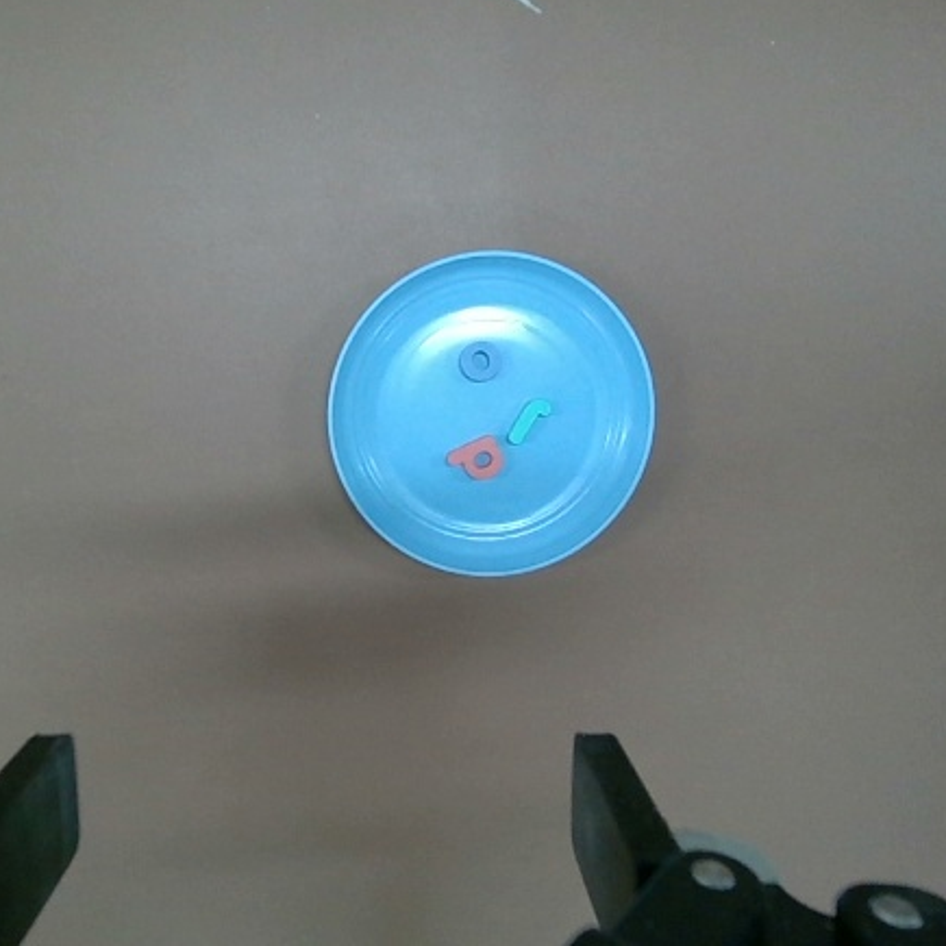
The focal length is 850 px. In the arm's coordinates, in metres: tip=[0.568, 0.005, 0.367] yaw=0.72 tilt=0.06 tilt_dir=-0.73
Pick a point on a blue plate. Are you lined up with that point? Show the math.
Blue plate: at (492, 390)
Where the gripper would land: (359, 448)
Error right in the image ≈ 0.084 m
Error up in the image ≈ 0.033 m
Image right, in the arm's axes = (cos(yaw), sin(yaw)) = (cos(0.72), sin(0.72)) = (0.752, 0.659)
Image up, in the arm's axes = (-sin(yaw), cos(yaw)) = (-0.659, 0.752)
Move = error right * image right + error up * image up = 0.084 * (0.752, 0.659) + 0.033 * (-0.659, 0.752) = (0.041, 0.080) m
New position = tip + move = (0.568, 0.005) + (0.041, 0.080) = (0.609, 0.085) m
Distance to move = sqrt(0.041^2 + 0.080^2) = 0.090 m
Lined up (within 0.02 m)? 0.090 >= 0.02, so no
